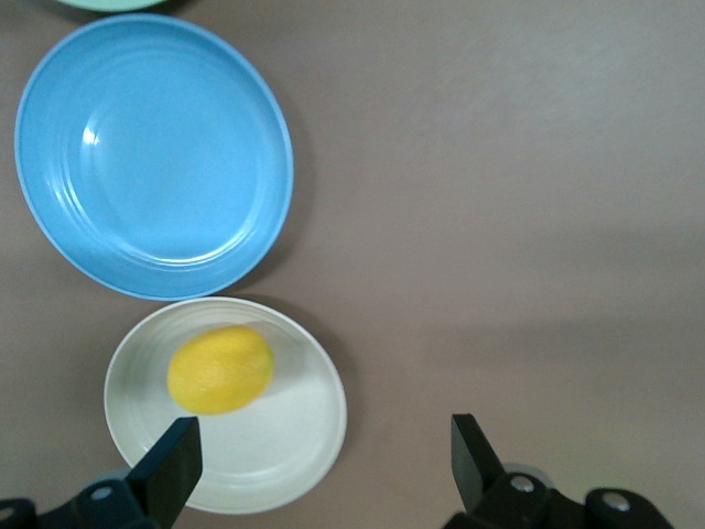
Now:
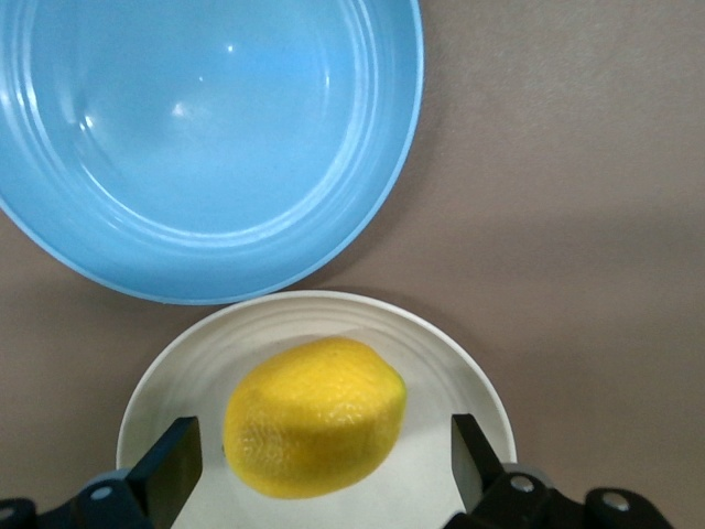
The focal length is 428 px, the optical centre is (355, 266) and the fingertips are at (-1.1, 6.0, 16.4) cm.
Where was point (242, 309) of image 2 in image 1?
[185, 305]
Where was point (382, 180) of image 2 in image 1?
[270, 236]
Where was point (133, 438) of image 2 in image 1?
[115, 376]
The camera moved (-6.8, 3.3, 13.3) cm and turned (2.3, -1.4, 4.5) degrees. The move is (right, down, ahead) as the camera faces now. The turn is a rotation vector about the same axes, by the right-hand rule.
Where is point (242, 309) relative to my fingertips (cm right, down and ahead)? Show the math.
Same point in image 1: (185, 305)
Lens distortion: small
With the camera's turn undone = (185, 305) rotated by (-2.3, 1.4, -4.5) degrees = (200, 335)
Disparity in x = 200 - 242 = -42 px
Pixels from centre = 200 - 355 = -155 px
Depth = (focal length × move right - pixels from centre × move ahead) / disparity = (428 × (-6.8) - (-155) × 13.3) / (-42) = (-2910.4 - (-2061.5)) / (-42) = -848.9 / (-42) = 20.2 cm
Right of the camera = (x - centre x) × depth / focal length = (242 - 355) × 20.2 / 428 = -5.3 cm
Down from the camera = (y - centre y) × depth / focal length = (309 - 266) × 20.2 / 428 = 2.0 cm
Offset = (right, down, depth) - fingertips = (-5.3, 2.0, 20.2) - (-1.1, 6.0, 16.4) = (-4.2, -4.0, 3.8) cm
Between the fingers? no
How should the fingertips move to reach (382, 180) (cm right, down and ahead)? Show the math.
Same point in image 1: (270, 236)
Lens distortion: small
With the camera's turn undone = (270, 236) rotated by (-2.3, 1.4, -4.5) degrees = (280, 260)
Disparity in x = 280 - 382 = -102 px
Pixels from centre = 280 - 355 = -75 px
Depth = (focal length × move right - pixels from centre × move ahead) / disparity = (428 × (-6.8) - (-75) × 13.3) / (-102) = (-2910.4 - (-997.5)) / (-102) = -1912.9 / (-102) = 18.8 cm
Right of the camera = (x - centre x) × depth / focal length = (382 - 355) × 18.8 / 428 = 1.2 cm
Down from the camera = (y - centre y) × depth / focal length = (180 - 266) × 18.8 / 428 = -3.8 cm
Offset = (right, down, depth) - fingertips = (1.2, -3.8, 18.8) - (-1.1, 6.0, 16.4) = (2.3, -9.8, 2.4) cm
Between the fingers? no
